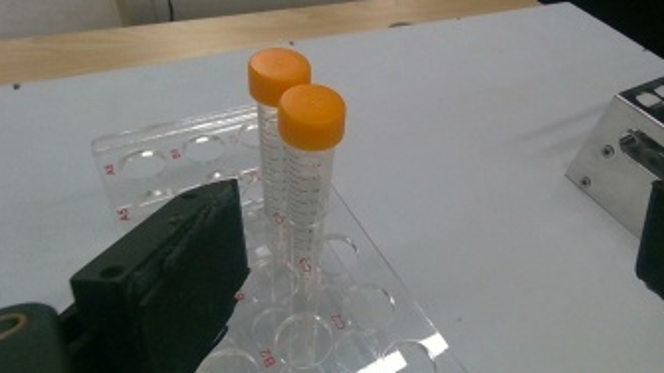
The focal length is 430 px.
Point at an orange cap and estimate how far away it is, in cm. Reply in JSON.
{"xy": [278, 66], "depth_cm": 14.4}
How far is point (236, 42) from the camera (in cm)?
40.9
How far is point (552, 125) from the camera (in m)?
0.366
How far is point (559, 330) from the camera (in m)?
0.233
